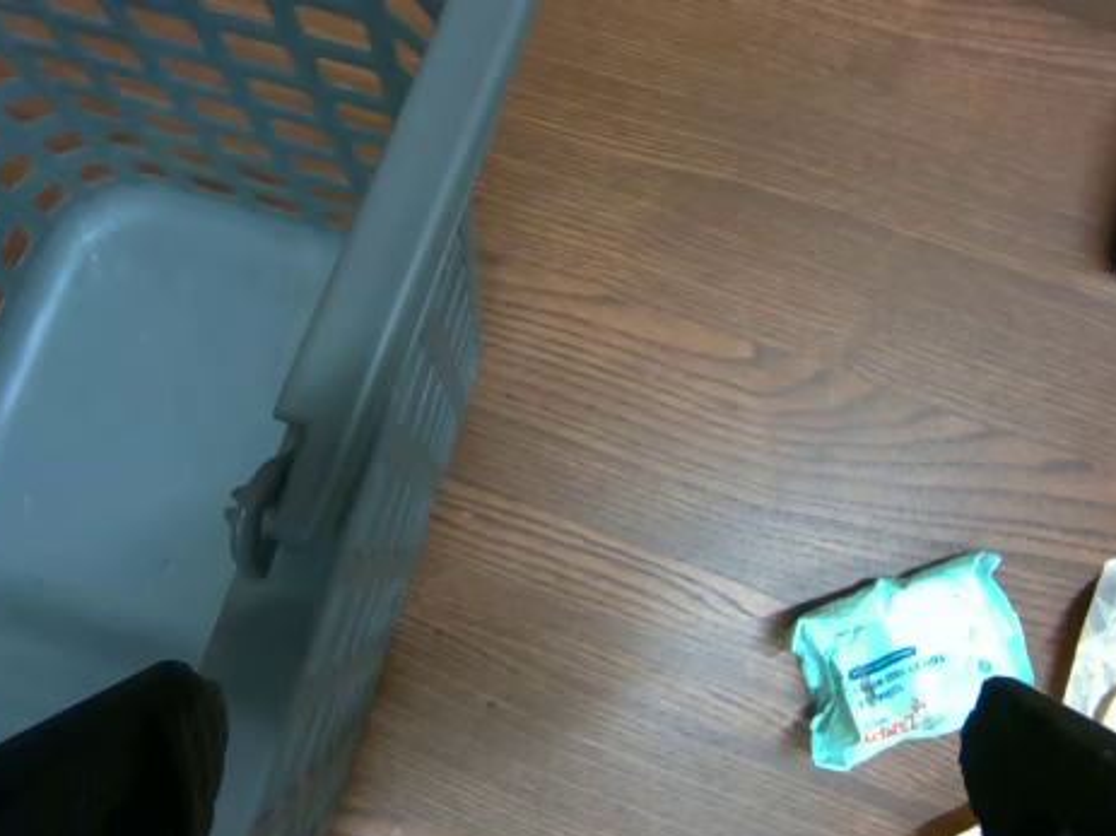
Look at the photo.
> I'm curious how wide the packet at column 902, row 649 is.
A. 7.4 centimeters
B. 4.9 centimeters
A.
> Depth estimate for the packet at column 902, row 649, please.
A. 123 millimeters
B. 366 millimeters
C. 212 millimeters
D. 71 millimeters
B.
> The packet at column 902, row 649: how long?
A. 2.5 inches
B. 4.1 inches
B.
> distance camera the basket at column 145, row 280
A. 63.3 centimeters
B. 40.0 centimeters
B.
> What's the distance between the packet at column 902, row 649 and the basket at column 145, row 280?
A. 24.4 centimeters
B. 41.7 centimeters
B.
